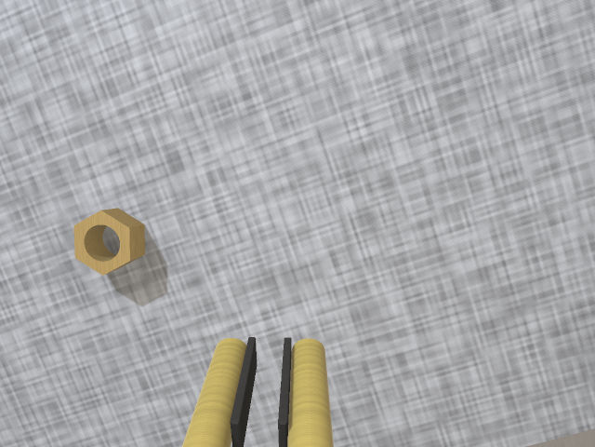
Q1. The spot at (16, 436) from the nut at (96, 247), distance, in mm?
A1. 177 mm.

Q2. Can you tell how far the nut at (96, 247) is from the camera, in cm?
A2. 24.4 cm.

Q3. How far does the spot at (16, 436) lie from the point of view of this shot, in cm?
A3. 27.7 cm.

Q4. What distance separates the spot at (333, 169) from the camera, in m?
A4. 0.238 m.

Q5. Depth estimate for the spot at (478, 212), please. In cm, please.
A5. 23.5 cm.

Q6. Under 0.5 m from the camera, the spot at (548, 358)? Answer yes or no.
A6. Yes.

